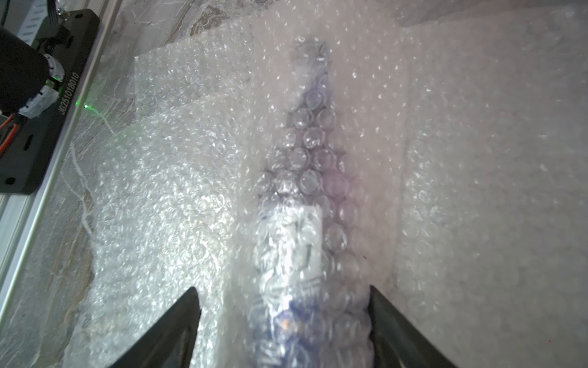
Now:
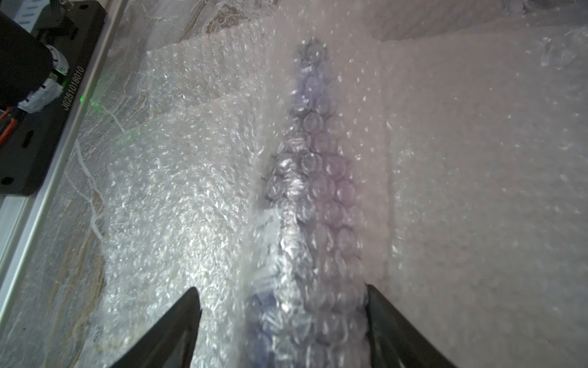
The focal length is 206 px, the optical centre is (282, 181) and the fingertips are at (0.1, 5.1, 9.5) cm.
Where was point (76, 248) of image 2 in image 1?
[68, 242]
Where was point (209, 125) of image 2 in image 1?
[189, 127]
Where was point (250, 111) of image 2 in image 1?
[228, 112]
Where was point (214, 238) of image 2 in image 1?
[191, 234]
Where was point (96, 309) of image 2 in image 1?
[84, 298]
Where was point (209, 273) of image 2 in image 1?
[185, 266]
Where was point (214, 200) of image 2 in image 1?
[193, 198]
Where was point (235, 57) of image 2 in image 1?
[216, 57]
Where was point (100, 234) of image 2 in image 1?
[90, 229]
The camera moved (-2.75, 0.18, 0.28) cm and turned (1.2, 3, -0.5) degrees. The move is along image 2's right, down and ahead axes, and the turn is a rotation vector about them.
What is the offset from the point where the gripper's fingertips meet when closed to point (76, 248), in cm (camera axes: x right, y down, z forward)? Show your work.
Same point in image 1: (68, 242)
Lens distortion: small
Corrected for the turn = (68, 242) rotated by (-1.2, -3, 0.5) degrees = (42, 248)
Disparity in x = 42 − 76 = -34 px
Pixels from centre = 42 − 282 = -240 px
Depth = (focal length × move right − pixels from centre × move ahead) / disparity = (206 × (-2.75) − (-240) × 0.28) / (-34) = (-566.5 − (-67.2)) / (-34) = -499.3 / (-34) = 14.7 cm
Right of the camera ≈ -14.8 cm
Down from the camera ≈ 4.5 cm
Offset = (right, down, depth) − fingertips = (-14.8, 4.5, 14.7) − (0.1, 5.1, 9.5) = (-14.9, -0.6, 5.2) cm
Between the fingers? no
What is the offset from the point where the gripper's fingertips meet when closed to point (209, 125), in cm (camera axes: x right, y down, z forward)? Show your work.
Same point in image 1: (189, 127)
Lens distortion: small
Corrected for the turn = (189, 127) rotated by (-1.2, -3, 0.5) degrees = (177, 129)
Disparity in x = 177 − 209 = -32 px
Pixels from centre = 177 − 282 = -105 px
Depth = (focal length × move right − pixels from centre × move ahead) / disparity = (206 × (-2.75) − (-105) × 0.28) / (-32) = (-566.5 − (-29.4)) / (-32) = -537.1 / (-32) = 16.8 cm
Right of the camera ≈ -5.9 cm
Down from the camera ≈ -4.2 cm
Offset = (right, down, depth) − fingertips = (-5.9, -4.2, 16.8) − (0.1, 5.1, 9.5) = (-6.0, -9.3, 7.3) cm
Between the fingers? no
